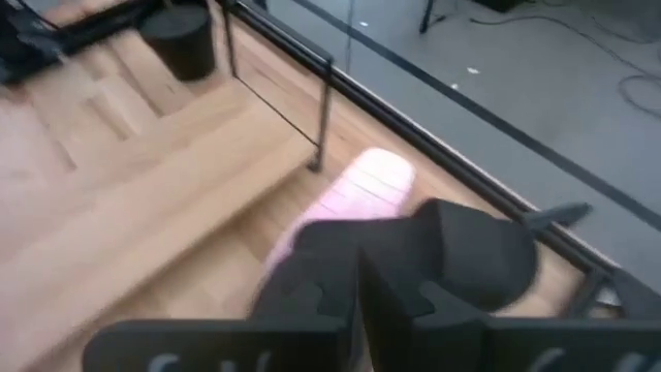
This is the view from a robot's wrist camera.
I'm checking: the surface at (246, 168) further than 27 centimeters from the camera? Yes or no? yes
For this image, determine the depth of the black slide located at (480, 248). roughly 31.4 centimeters
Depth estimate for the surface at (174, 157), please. roughly 44.5 centimeters
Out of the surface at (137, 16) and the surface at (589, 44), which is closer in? the surface at (137, 16)
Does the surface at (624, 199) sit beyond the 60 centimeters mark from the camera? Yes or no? yes
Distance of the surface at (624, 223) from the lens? roughly 137.0 centimeters
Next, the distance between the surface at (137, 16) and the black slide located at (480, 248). roughly 59.9 centimeters
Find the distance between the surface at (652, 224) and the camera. roughly 136.7 centimeters
